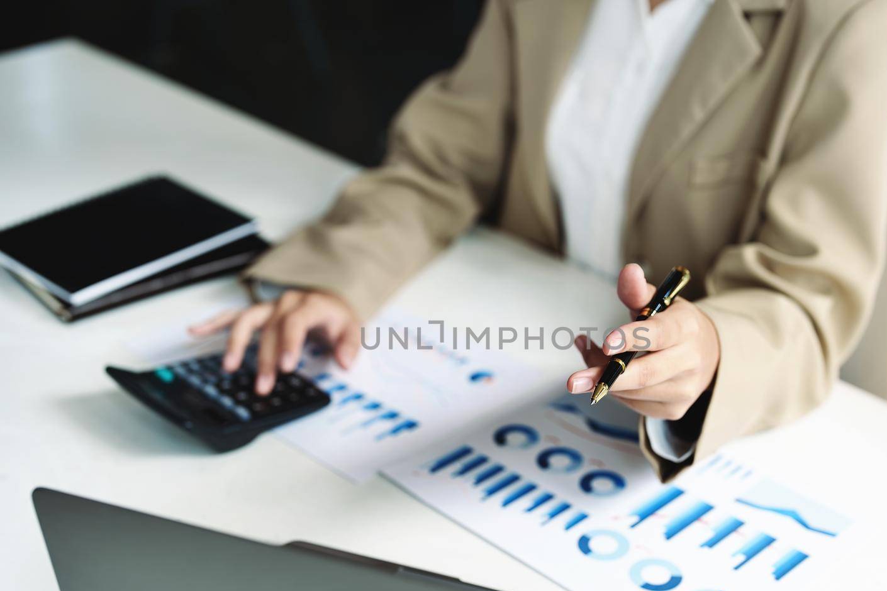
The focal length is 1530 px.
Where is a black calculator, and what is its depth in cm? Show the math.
Location: (219, 398)
Edges: (105, 370), (324, 407)
Size in pixels = sqrt((324 - 105)^2 + (407 - 370)^2) = 222 px
Real size ≈ 14.1 cm
Depth = focal length * real size / size in pixels = 1530 * 14.1 / 222 = 97.2 cm
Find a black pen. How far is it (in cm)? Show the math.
Location: (644, 314)
Edges: (591, 403), (684, 268)
Size in pixels = sqrt((684 - 591)^2 + (403 - 268)^2) = 164 px
Real size ≈ 9.1 cm
Depth = focal length * real size / size in pixels = 1530 * 9.1 / 164 = 84.9 cm
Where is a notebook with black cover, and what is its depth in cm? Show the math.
Location: (157, 281)
Edges: (43, 303), (268, 248)
Size in pixels = sqrt((268 - 43)^2 + (303 - 248)^2) = 232 px
Real size ≈ 17.1 cm
Depth = focal length * real size / size in pixels = 1530 * 17.1 / 232 = 112.8 cm
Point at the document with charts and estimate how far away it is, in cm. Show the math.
Location: (628, 518)
Edges: (390, 466), (818, 574)
Size in pixels = sqrt((818 - 390)^2 + (574 - 466)^2) = 441 px
Real size ≈ 25.9 cm
Depth = focal length * real size / size in pixels = 1530 * 25.9 / 441 = 89.9 cm
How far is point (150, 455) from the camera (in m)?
0.947
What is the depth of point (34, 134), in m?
1.350
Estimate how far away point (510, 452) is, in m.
0.956
